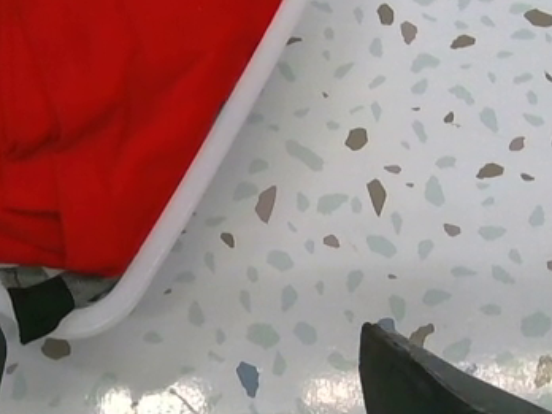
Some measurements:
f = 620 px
is the spot at pixel x=40, y=397 more distant from the lens than the spot at pixel x=276, y=110
Return a boolean.
Answer: False
Say the depth of the spot at pixel x=127, y=183. I need it in inches. Round it. Use a full sentence.
Answer: The camera sees the spot at pixel x=127, y=183 at a depth of 11 inches.
Distance of the spot at pixel x=99, y=314 from the lens in inches? Round it. Use a full sentence.
Answer: The spot at pixel x=99, y=314 appears at a camera distance of 11 inches.
Work out how far the spot at pixel x=54, y=202 is from the spot at pixel x=303, y=387. I need it in inches. Round it. Use a full sentence.
Answer: Going straight from the spot at pixel x=54, y=202 to the spot at pixel x=303, y=387 covers 7 inches.
how far away is the spot at pixel x=127, y=183 from the spot at pixel x=276, y=110
I need it in inches. Round it. Use a full sentence.
Answer: The distance separating the spot at pixel x=276, y=110 and the spot at pixel x=127, y=183 is roughly 7 inches.
Is the camera more than 5.7 inches away from the spot at pixel x=54, y=202? Return a boolean.
Answer: True
I'd like the distance from the camera to the spot at pixel x=303, y=387. I need it in inches. Round it. Use a full sentence.
Answer: Seen from the camera, the spot at pixel x=303, y=387 lies at a depth of 15 inches.
I need to know: is the spot at pixel x=264, y=295 over 11 inches from the camera? Return a boolean.
Answer: True
